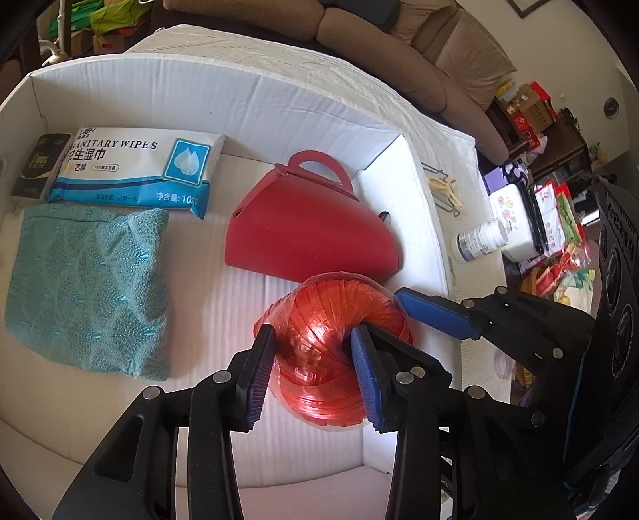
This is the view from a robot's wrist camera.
Q: Am I right that the spot at (339, 128) is closer to the camera than the spot at (221, 103), or not? (yes/no)
A: No
Q: Am I right that the spot at (293, 274) is closer to the camera than the spot at (328, 287), or not? (yes/no)
A: No
Q: Am I right that the spot at (203, 196) is closer to the camera than the spot at (464, 399), or not? (yes/no)
A: No
